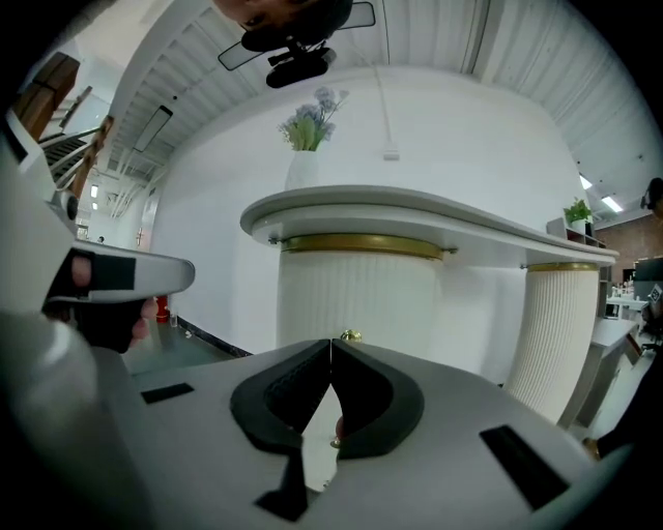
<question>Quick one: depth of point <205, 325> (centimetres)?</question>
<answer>102.3</answer>
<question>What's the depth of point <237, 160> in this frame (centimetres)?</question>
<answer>105.2</answer>
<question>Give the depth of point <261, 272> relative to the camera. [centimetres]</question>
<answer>89.3</answer>
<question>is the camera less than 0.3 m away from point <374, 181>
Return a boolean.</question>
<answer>false</answer>
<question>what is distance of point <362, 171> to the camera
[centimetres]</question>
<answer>77.1</answer>
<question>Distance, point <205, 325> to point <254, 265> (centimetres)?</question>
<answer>74.5</answer>
